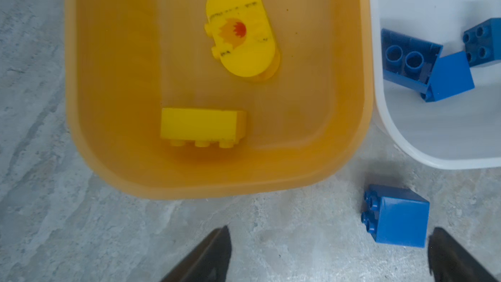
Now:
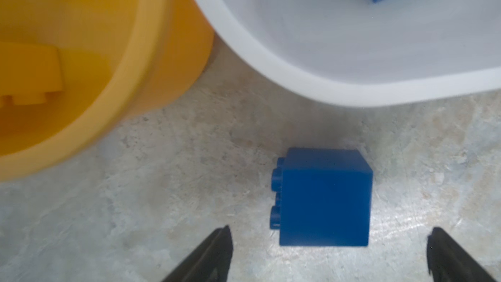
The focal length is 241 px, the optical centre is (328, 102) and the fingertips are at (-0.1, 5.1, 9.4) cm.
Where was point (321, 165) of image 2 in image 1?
[400, 196]
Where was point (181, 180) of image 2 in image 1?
[302, 198]
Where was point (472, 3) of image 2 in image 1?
[481, 108]
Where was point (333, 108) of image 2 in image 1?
[397, 161]
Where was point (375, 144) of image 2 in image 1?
[421, 186]
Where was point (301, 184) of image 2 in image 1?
[391, 206]
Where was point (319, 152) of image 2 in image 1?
[390, 188]
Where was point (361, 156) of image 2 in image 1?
[415, 193]
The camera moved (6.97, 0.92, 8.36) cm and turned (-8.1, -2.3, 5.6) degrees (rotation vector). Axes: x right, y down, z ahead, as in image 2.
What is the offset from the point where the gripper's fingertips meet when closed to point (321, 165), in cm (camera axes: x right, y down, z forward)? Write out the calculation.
Match in image 1: (400, 196)
Lens distortion: small
With the camera's turn undone = (400, 196) rotated by (8.1, 2.3, -5.6) degrees = (414, 152)
Disparity in x = 414 - 321 = 93 px
Pixels from centre = 414 - 328 = 86 px
Depth = (focal length * move right - pixels from centre * move ahead) / disparity = (241 * 6.97 - 86 * 8.36) / 93 = (1679.77 - 718.96) / 93 = 960.81 / 93 = 10.3 cm
Right of the camera ≈ -0.3 cm
Down from the camera ≈ 2.5 cm
From the fingertips = (right, down, depth) - fingertips = (-0.3, 2.5, 10.3) - (-0.1, 5.1, 9.4) = (-0.2, -2.6, 0.9) cm
If I closed now, would that point be between the fingertips? no
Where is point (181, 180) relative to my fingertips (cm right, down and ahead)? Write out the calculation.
Match in image 1: (302, 198)
Lens distortion: small
With the camera's turn undone = (302, 198) rotated by (8.1, 2.3, -5.6) degrees = (320, 162)
Disparity in x = 320 - 181 = 139 px
Pixels from centre = 320 - 328 = -8 px
Depth = (focal length * move right - pixels from centre * move ahead) / disparity = (241 * 6.97 - (-8) * 8.36) / 139 = (1679.77 - (-66.88)) / 139 = 1746.65 / 139 = 12.6 cm
Right of the camera ≈ -7.7 cm
Down from the camera ≈ 3.8 cm
From the fingertips = (right, down, depth) - fingertips = (-7.7, 3.8, 12.6) - (-0.1, 5.1, 9.4) = (-7.6, -1.3, 3.2) cm
If I closed now, would that point be between the fingertips? no
